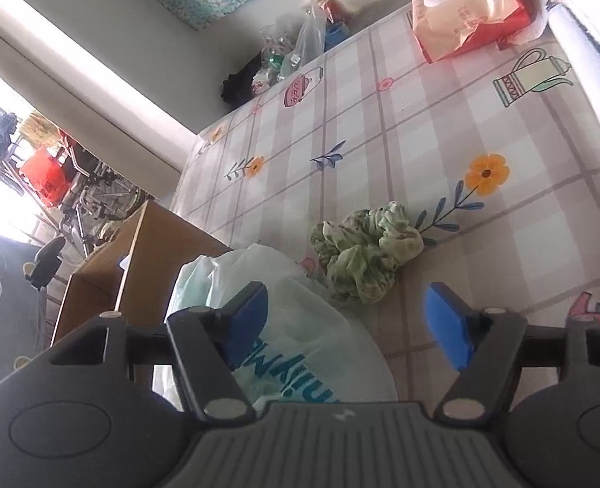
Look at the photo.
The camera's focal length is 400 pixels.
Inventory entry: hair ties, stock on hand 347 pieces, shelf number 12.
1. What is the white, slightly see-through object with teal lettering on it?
It is a plastic bag.
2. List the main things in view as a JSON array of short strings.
["gripper with blue finger pads", "white plastic bag with teal lettering", "green scrunched fabric", "patterned tablecloth", "cardboard box", "red and white bag", "clear plastic bag"]
3. What depth does the camera see point 178,167 at?
193 cm
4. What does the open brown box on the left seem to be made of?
It seems to be made of cardboard.
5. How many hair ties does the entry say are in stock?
347 pieces
